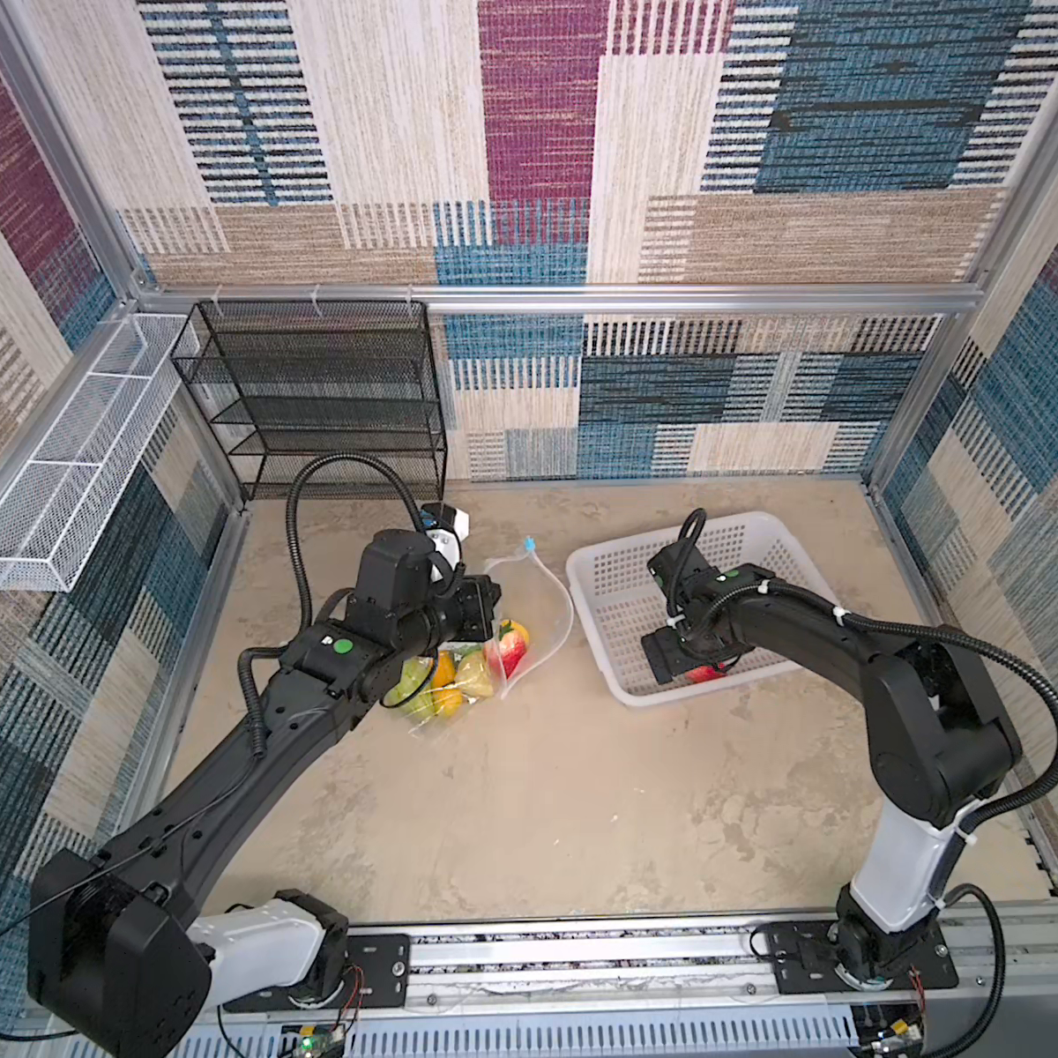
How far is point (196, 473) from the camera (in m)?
1.143
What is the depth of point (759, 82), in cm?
76.7
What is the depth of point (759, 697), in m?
0.967
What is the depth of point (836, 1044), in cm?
71.0
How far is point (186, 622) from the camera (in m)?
1.098
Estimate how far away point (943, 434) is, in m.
1.068
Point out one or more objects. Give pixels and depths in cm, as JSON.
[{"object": "black wire shelf rack", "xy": [270, 380], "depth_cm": 108.4}, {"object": "white wire mesh tray", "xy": [42, 532], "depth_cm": 71.8}]
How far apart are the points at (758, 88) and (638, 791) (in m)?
0.865
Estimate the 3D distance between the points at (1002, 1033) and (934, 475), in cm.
76.6
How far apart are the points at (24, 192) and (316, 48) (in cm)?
37.2
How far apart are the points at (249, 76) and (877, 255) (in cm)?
83.2
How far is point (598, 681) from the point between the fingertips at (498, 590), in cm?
19.6
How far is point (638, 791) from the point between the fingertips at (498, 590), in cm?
33.6
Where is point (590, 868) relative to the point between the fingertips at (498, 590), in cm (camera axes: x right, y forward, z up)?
11.1, 3.6, -34.4
